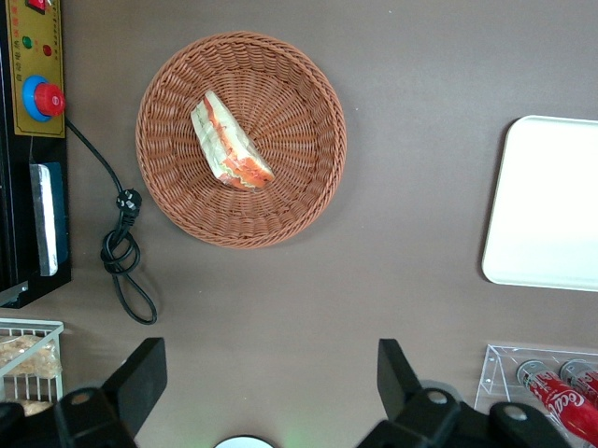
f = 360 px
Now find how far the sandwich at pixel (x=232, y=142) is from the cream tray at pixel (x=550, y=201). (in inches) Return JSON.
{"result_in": 19.4}

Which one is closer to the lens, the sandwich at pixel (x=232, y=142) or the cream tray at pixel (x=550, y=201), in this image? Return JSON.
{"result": "sandwich"}

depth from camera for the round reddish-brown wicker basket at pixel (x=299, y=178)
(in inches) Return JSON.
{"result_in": 21.5}

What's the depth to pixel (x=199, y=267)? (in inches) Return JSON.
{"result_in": 23.2}

